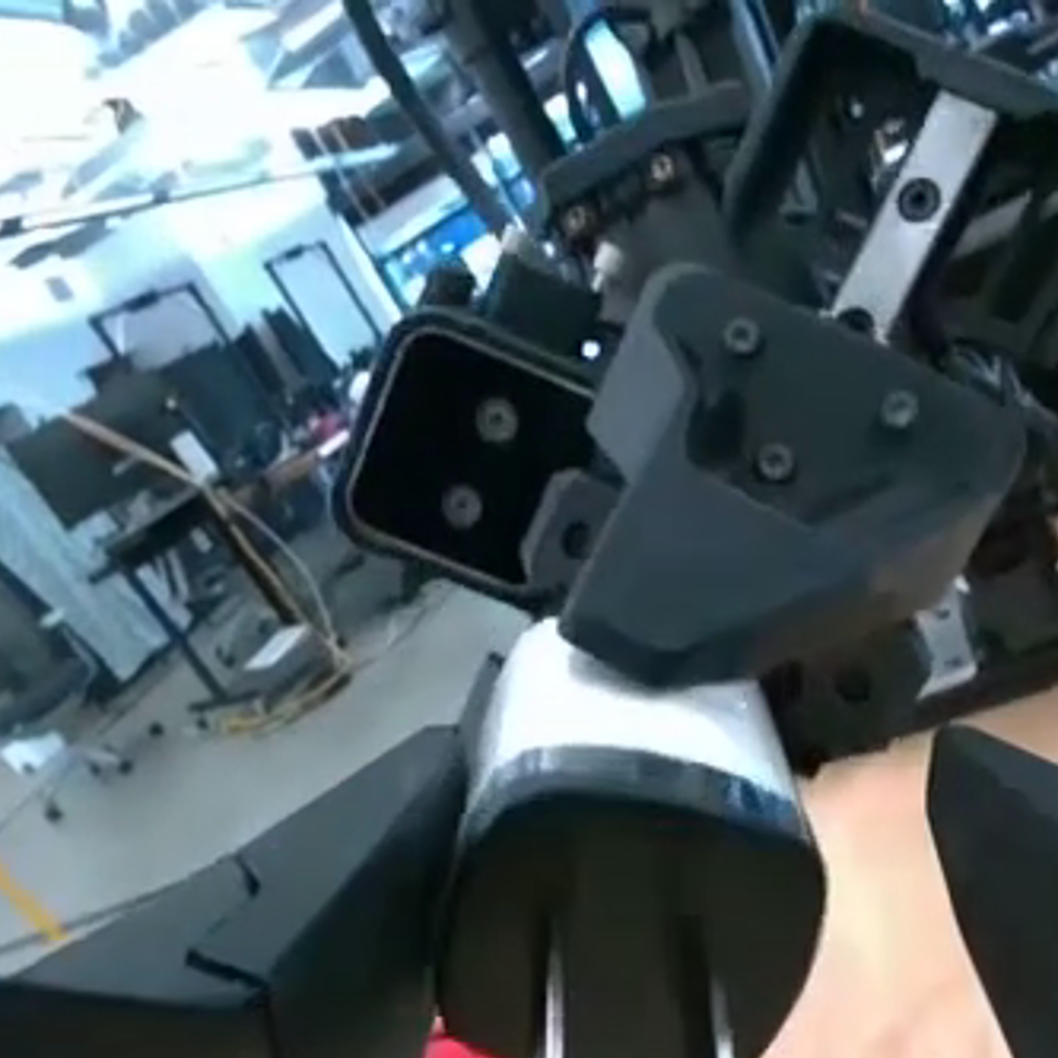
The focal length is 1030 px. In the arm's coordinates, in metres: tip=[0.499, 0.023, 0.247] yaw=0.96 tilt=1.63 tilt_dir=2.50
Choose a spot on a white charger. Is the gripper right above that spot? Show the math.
White charger: at (627, 856)
Going straight down, the gripper lands at: (697, 761)
Error right in the picture ≈ -0.006 m
Error up in the picture ≈ -0.023 m
Picture right, in the arm's axes = (cos(yaw), sin(yaw)) = (cos(0.96), sin(0.96)) = (0.574, 0.819)
Picture up, in the arm's axes = (-sin(yaw), cos(yaw)) = (-0.819, 0.574)
Move = error right × picture right + error up × picture up = -0.006 × (0.574, 0.819) + (-0.023) × (-0.819, 0.574) = (0.015, -0.018) m
New position = tip + move = (0.499, 0.023) + (0.015, -0.018) = (0.514, 0.005) m
Length of the move = √(0.015² + (-0.018)²) = 0.023 m
Lined up (within 0.02 m)? 0.023 ≥ 0.02, so no
